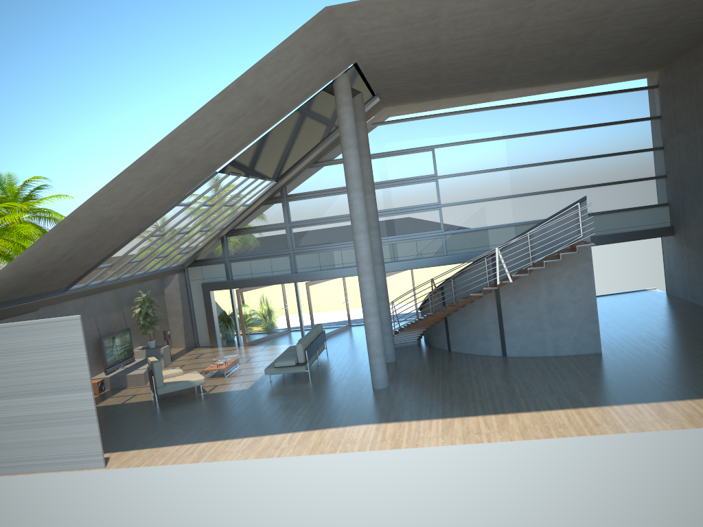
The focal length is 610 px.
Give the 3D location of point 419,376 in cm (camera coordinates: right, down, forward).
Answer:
(157, 261, 1410)

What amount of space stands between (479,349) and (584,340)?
2.52 meters

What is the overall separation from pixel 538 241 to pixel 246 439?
7.16m

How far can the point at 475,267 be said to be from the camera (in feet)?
49.3

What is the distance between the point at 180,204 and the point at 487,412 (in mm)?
8094

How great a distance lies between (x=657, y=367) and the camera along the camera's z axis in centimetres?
1244

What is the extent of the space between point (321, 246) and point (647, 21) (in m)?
11.1

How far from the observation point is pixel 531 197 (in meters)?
19.3

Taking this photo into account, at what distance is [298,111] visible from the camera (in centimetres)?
1338

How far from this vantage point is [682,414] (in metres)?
9.84

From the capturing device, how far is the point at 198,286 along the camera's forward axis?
2140 cm

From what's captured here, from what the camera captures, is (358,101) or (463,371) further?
(358,101)

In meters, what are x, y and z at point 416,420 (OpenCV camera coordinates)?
(1.19, 2.88, 11.13)

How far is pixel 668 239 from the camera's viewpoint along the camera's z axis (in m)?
19.7

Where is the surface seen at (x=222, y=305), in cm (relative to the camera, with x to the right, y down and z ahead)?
(-718, 232, 3395)

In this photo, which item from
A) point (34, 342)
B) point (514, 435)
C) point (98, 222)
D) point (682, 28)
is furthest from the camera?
point (682, 28)

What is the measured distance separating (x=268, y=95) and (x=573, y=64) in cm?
920

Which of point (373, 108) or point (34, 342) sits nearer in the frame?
point (34, 342)

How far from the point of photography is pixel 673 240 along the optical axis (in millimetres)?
19266

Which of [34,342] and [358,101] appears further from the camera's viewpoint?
[358,101]

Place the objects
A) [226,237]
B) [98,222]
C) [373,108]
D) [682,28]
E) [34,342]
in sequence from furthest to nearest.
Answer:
1. [226,237]
2. [373,108]
3. [682,28]
4. [98,222]
5. [34,342]

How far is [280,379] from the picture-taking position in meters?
15.5

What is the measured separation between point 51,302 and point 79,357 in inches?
165
